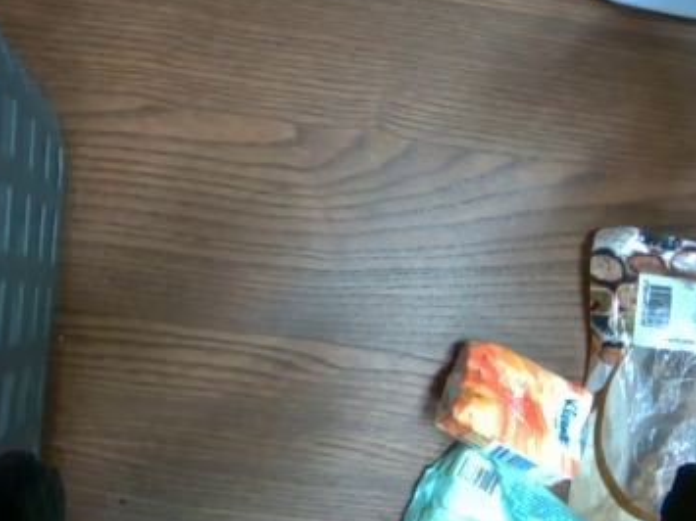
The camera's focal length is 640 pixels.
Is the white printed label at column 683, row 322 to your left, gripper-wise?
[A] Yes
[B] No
B
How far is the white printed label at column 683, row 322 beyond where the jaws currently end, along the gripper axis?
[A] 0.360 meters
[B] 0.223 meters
B
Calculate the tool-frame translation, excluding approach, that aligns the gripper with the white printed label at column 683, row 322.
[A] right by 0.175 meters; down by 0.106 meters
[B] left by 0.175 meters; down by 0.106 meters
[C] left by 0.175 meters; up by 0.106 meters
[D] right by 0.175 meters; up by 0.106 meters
A
